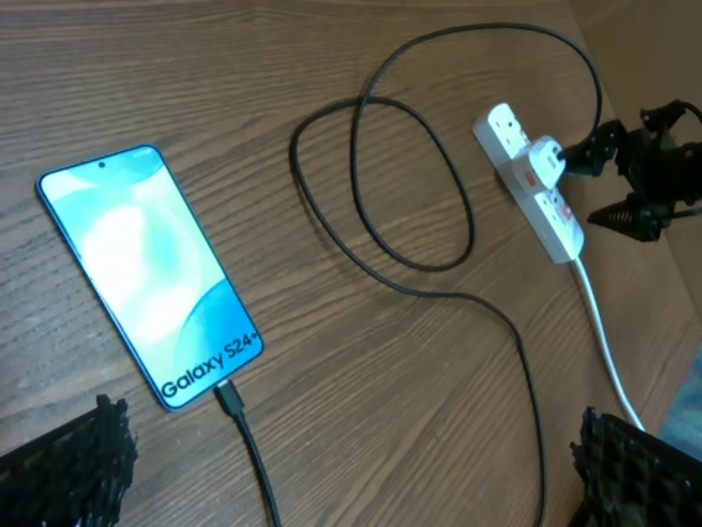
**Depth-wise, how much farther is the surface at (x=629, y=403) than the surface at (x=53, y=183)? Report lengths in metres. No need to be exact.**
The additional distance from the camera to the surface at (x=629, y=403), beyond the surface at (x=53, y=183), is 0.35 m.

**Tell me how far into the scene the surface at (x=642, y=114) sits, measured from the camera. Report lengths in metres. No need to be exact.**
The distance from the camera to the surface at (x=642, y=114) is 0.55 m.

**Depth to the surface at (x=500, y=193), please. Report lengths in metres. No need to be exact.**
The z-distance from the camera to the surface at (x=500, y=193) is 0.55 m.

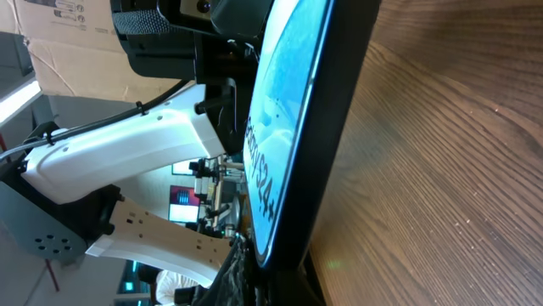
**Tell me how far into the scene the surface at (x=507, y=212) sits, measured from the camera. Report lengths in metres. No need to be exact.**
The distance from the camera to the surface at (x=507, y=212) is 0.19 m.

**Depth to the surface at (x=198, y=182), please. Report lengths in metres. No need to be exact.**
The z-distance from the camera to the surface at (x=198, y=182) is 3.34 m.

